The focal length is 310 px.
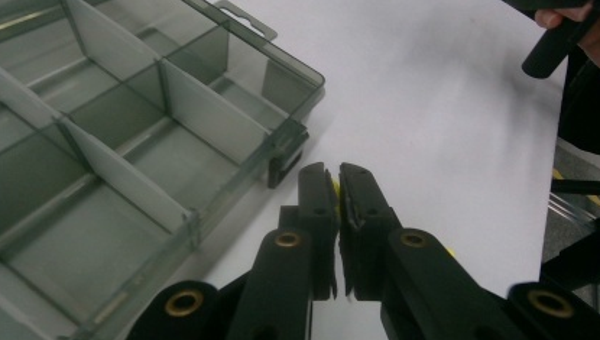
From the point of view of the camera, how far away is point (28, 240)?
0.426 feet

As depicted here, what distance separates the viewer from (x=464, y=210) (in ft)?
0.65

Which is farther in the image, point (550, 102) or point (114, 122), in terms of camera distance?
point (550, 102)

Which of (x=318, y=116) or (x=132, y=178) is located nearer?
(x=132, y=178)

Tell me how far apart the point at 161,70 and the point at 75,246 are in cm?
8.6

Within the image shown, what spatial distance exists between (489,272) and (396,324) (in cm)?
14.3

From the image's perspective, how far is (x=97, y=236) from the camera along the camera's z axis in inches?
5.41

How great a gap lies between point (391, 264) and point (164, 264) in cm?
8.3

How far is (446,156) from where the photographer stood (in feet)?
0.71

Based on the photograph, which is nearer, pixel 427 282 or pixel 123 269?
pixel 427 282

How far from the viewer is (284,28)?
0.808 feet

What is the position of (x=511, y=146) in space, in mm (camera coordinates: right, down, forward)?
(163, -18, 240)

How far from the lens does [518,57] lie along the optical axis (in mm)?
313

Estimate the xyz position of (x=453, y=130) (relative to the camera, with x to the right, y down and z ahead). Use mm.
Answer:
(114, -29, 233)

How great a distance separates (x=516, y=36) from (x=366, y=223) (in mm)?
372

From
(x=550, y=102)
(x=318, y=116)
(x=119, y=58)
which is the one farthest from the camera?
(x=550, y=102)

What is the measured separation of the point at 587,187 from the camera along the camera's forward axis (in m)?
1.15

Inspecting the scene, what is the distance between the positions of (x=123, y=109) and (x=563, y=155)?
75.74 inches

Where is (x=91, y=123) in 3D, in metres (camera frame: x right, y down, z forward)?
(-0.088, -0.019, 0.132)

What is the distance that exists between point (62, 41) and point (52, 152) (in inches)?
3.55

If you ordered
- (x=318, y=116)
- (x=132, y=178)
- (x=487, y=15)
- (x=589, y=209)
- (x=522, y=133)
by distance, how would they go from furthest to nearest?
(x=589, y=209)
(x=487, y=15)
(x=522, y=133)
(x=318, y=116)
(x=132, y=178)

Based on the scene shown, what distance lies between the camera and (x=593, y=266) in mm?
435

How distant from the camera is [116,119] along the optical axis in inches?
5.63
